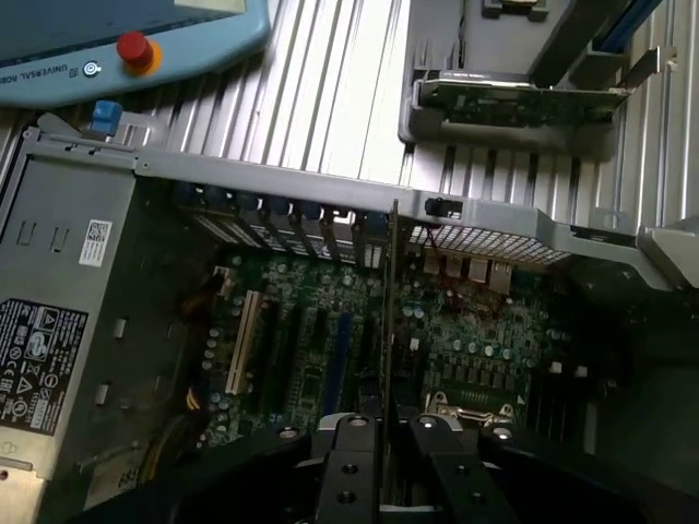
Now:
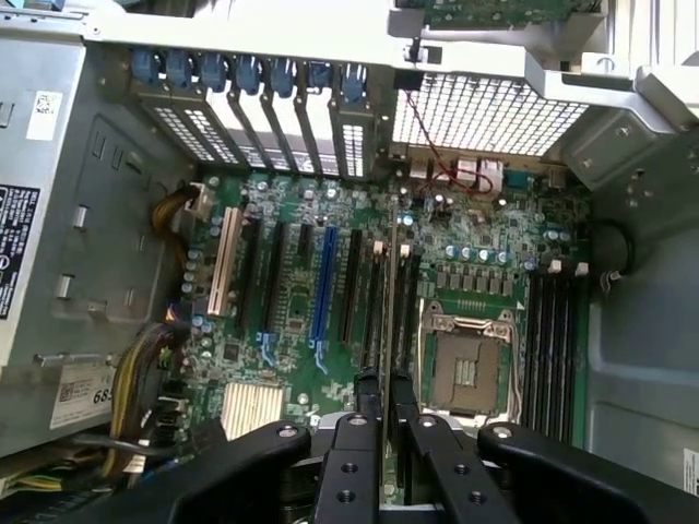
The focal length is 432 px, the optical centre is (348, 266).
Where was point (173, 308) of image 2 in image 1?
[193, 390]
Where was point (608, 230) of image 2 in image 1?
[608, 338]
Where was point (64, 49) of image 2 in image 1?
[117, 180]
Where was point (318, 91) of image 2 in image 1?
[343, 214]
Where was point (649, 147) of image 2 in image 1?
[647, 293]
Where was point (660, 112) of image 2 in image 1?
[659, 269]
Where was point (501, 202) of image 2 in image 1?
[508, 301]
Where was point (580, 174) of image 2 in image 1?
[583, 290]
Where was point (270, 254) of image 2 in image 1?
[287, 335]
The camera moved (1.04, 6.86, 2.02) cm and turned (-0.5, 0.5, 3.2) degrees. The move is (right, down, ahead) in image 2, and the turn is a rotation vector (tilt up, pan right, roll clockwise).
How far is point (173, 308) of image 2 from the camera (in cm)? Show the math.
Match in image 1: (193, 390)
Lens distortion: small
Corrected for the turn = (193, 390) rotated by (0.5, -0.5, -3.2) degrees = (196, 395)
Parallax in y = 395 - 308 = 87 px
Pixels from centre = 395 - 266 = 129 px
Depth = (focal length × move down - pixels from centre × move ahead) / parallax = (432 × 6.86 - 129 × 2.02) / 87 = (2963.52 - 260.58) / 87 = 2702.94 / 87 = 31.1 cm
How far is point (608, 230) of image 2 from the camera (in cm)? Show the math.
Match in image 1: (608, 338)
Lens distortion: small
Corrected for the turn = (608, 338) rotated by (0.5, -0.5, -3.2) degrees = (606, 319)
Parallax in y = 319 - 230 = 89 px
Pixels from centre = 319 - 266 = 53 px
Depth = (focal length × move down - pixels from centre × move ahead) / parallax = (432 × 6.86 - 53 × 2.02) / 89 = (2963.52 - 107.06) / 89 = 2856.46 / 89 = 32.1 cm
